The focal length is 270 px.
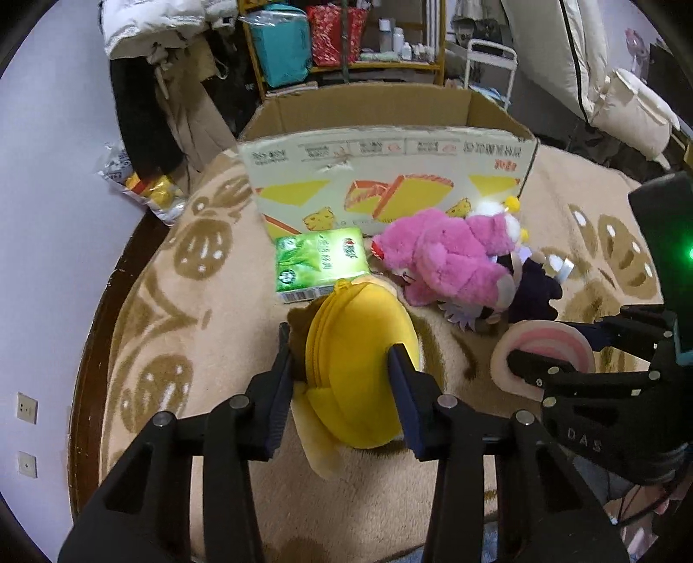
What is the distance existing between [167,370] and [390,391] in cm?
22.2

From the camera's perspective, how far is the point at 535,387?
0.418ft

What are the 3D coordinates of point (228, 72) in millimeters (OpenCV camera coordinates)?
(-441, -813, 726)

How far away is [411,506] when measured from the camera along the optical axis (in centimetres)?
13.4

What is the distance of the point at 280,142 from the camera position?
166mm

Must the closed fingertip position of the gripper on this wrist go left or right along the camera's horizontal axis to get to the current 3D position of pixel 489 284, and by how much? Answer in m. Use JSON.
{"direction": "right", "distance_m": 0.087}

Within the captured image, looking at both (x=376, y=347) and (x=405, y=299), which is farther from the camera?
(x=405, y=299)

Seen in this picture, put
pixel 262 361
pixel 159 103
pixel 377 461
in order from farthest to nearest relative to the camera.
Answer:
pixel 159 103
pixel 262 361
pixel 377 461

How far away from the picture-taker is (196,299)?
0.25m

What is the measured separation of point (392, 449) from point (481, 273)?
13.4 centimetres

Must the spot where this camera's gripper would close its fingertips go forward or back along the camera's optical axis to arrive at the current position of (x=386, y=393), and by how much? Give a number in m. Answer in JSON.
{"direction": "back", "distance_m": 0.022}

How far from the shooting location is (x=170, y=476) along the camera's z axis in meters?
0.04

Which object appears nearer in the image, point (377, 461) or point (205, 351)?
point (377, 461)

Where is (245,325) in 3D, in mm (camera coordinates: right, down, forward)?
(-86, 39, 224)

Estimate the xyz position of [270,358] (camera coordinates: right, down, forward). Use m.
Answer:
(-0.058, 0.061, 0.204)

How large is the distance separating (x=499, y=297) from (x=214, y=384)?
0.23 meters

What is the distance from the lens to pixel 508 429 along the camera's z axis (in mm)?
61

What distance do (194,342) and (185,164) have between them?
0.89 meters

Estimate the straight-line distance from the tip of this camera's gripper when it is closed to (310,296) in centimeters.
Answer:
9.1

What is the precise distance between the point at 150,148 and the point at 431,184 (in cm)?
91.3

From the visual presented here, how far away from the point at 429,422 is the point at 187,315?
0.26 metres

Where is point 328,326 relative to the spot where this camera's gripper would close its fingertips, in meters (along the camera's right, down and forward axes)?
(-0.005, -0.016, -0.022)

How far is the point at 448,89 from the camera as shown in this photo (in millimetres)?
240

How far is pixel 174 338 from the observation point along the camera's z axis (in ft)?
0.76

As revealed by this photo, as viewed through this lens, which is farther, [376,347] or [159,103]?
[159,103]

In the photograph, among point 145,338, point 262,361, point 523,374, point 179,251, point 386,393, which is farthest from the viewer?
point 179,251

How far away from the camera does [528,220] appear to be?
0.26m
